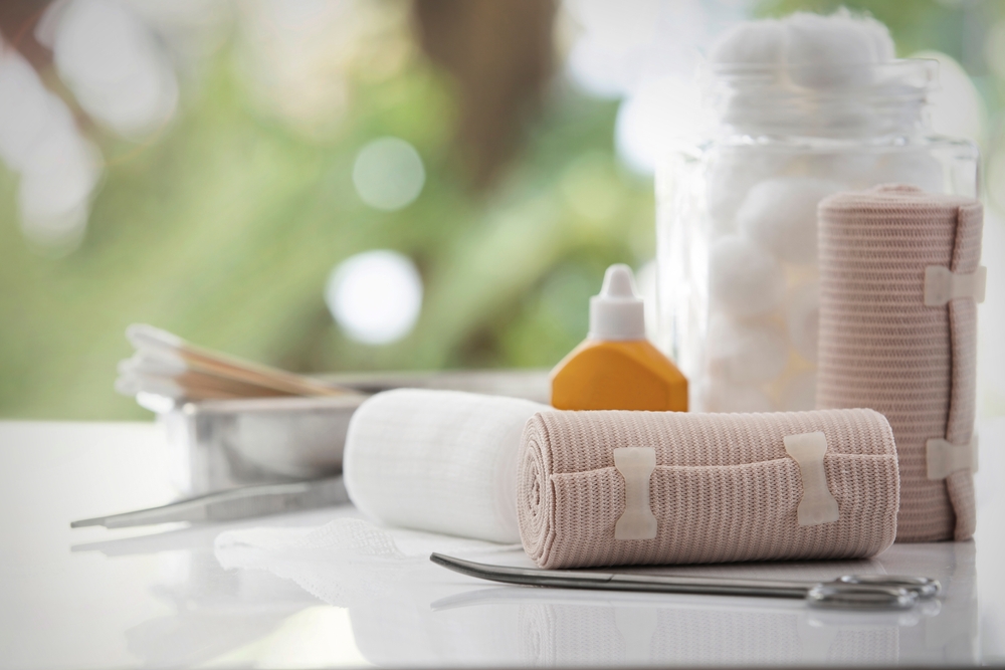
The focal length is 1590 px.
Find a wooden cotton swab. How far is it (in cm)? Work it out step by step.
Pixel: (224, 364)
Endpoints: (126, 336), (357, 394)
Size in the image = sqrt((357 - 126)**2 + (394 - 336)**2) = 238 px
Actual size ~ 8.3 cm
Distance from the camera = focal length * actual size / size in the image = 1590 * 8.3 / 238 = 55.4 cm
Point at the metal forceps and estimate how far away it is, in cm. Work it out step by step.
Pixel: (715, 586)
Endpoints: (429, 557), (936, 594)
Size in the image = sqrt((936 - 429)**2 + (594 - 557)**2) = 508 px
Actual size ~ 13.0 cm
Distance from the camera = focal length * actual size / size in the image = 1590 * 13.0 / 508 = 40.7 cm
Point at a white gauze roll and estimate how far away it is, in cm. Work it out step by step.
Pixel: (437, 461)
Endpoints: (347, 449), (516, 471)
Size in the image = sqrt((516 - 347)**2 + (471 - 449)**2) = 170 px
Actual size ~ 5.0 cm
Distance from the camera = focal length * actual size / size in the image = 1590 * 5.0 / 170 = 46.8 cm
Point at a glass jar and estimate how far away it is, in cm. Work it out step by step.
Pixel: (774, 217)
Endpoints: (692, 407), (870, 66)
Size in the image = sqrt((870 - 692)**2 + (407 - 66)**2) = 385 px
Actual size ~ 11.9 cm
Distance from the camera = focal length * actual size / size in the image = 1590 * 11.9 / 385 = 49.1 cm
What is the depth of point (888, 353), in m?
0.45
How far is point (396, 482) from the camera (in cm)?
47.5
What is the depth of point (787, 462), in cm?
42.5
